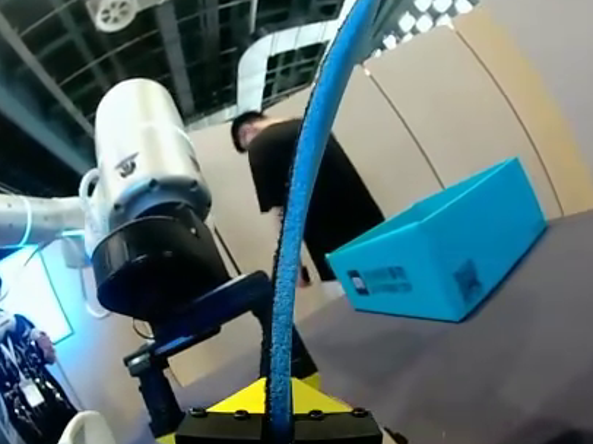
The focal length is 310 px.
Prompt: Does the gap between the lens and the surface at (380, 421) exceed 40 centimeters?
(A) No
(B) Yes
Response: A

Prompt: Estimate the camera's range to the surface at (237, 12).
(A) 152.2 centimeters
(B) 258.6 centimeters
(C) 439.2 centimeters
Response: C

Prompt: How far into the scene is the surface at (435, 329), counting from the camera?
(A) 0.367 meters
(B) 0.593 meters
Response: A

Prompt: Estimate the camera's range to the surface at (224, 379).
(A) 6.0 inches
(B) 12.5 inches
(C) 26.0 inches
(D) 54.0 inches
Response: C

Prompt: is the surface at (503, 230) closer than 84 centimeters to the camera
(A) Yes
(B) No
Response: A

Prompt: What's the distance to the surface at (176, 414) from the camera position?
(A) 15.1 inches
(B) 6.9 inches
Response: B

